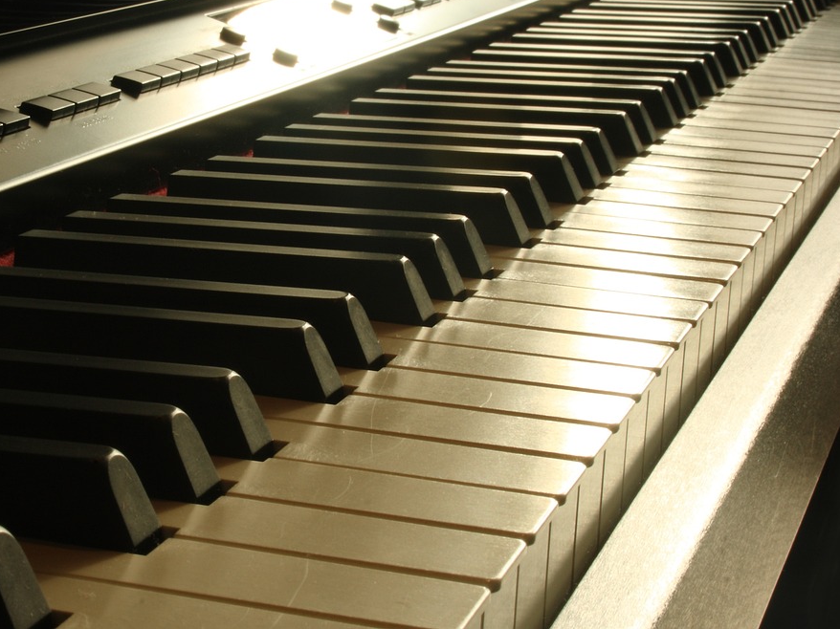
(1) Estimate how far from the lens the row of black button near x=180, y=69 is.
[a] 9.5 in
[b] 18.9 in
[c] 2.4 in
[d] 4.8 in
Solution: b
